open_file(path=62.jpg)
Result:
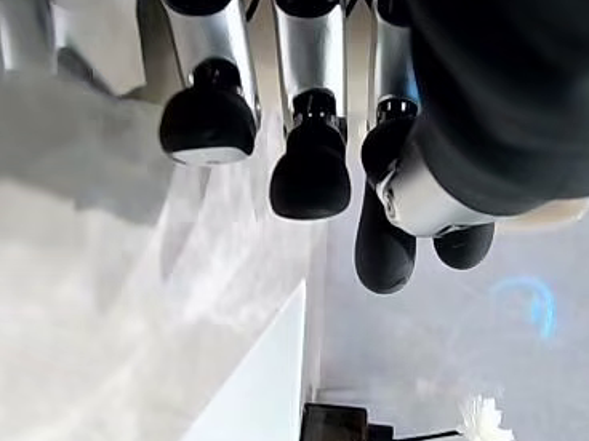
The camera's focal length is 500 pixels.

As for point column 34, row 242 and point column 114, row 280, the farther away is point column 114, row 280.
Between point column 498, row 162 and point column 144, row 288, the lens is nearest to point column 498, row 162.
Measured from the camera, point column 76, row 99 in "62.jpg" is 9 centimetres away.
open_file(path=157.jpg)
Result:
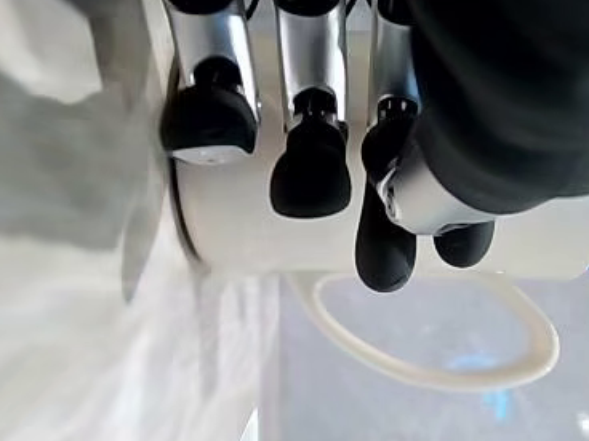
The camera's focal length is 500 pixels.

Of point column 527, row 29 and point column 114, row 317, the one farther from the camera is point column 114, row 317.
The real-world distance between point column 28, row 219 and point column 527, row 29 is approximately 7 centimetres.
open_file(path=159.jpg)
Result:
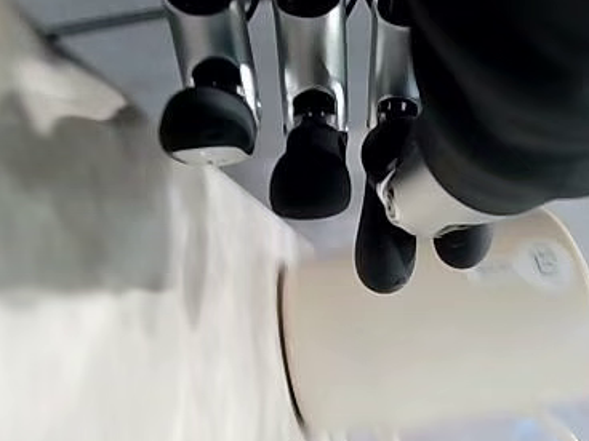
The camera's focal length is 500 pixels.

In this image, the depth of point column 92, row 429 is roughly 9 centimetres.
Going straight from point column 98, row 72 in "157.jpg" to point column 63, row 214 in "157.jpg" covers 3 centimetres.
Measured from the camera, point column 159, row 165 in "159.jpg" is 13 centimetres away.
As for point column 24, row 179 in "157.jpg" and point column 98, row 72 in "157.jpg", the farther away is point column 98, row 72 in "157.jpg".
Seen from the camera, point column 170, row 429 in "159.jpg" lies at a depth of 11 centimetres.
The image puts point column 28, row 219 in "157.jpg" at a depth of 8 centimetres.
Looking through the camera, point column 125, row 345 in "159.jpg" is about 10 centimetres away.
